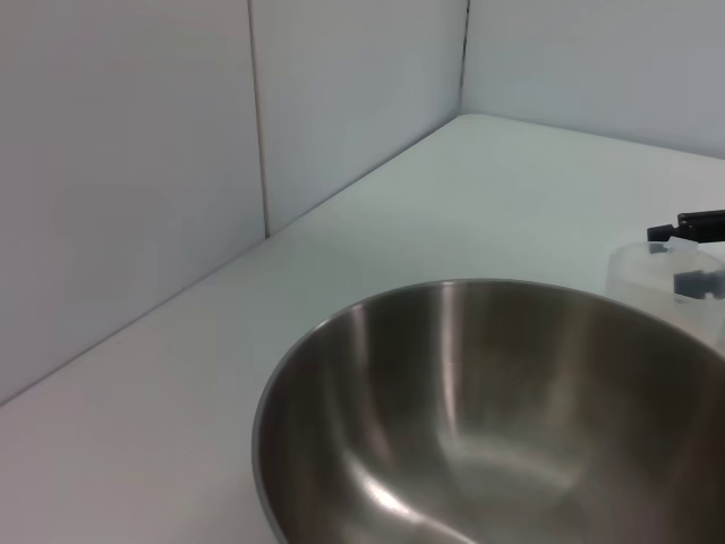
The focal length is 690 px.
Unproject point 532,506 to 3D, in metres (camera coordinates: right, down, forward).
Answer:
(0.092, 0.119, 0.358)

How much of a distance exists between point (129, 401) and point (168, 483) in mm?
75

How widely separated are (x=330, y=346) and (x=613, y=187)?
1.477 feet

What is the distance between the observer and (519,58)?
827 millimetres

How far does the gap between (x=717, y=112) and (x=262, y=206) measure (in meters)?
0.501

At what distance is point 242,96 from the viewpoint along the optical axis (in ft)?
1.721

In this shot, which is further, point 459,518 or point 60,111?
point 60,111

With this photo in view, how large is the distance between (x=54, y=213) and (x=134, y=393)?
12.0cm

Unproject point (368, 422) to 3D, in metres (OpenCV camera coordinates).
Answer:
(0.008, 0.080, 0.374)

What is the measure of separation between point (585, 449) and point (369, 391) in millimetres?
123

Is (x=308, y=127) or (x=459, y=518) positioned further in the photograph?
(x=308, y=127)

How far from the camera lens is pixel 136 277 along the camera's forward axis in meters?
0.489

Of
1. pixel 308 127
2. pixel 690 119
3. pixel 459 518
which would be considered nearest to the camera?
pixel 459 518

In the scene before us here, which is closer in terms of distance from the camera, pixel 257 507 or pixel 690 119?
pixel 257 507

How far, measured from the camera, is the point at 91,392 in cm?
43.8

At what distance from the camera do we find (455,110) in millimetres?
883

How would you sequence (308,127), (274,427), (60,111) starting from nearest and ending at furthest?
(274,427)
(60,111)
(308,127)

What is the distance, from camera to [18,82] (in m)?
0.373

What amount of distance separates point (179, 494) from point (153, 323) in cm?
16.2

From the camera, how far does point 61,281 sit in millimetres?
436

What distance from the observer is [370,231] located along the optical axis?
2.025 feet

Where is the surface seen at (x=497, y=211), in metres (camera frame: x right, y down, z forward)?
(0.134, -0.060, 0.649)

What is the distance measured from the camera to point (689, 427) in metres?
0.349
